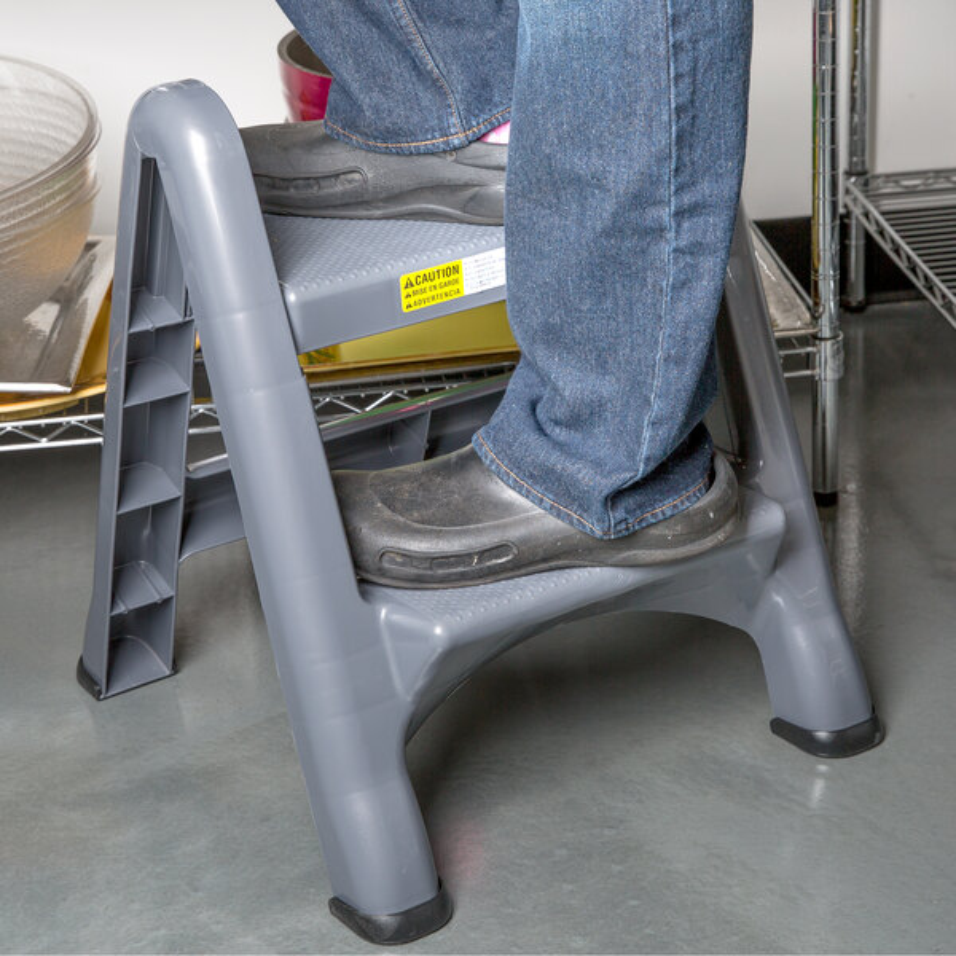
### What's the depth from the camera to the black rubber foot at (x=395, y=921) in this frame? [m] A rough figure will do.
Approx. 1.50 m.

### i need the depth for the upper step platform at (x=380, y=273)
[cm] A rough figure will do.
Approx. 148 cm.

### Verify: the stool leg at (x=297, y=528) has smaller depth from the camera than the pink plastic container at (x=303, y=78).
Yes.

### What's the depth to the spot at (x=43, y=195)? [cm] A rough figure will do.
Approx. 196 cm.

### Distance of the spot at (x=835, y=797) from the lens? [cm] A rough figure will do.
Approx. 162 cm.

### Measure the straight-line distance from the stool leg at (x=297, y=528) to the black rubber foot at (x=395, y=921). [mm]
Approx. 290 mm.

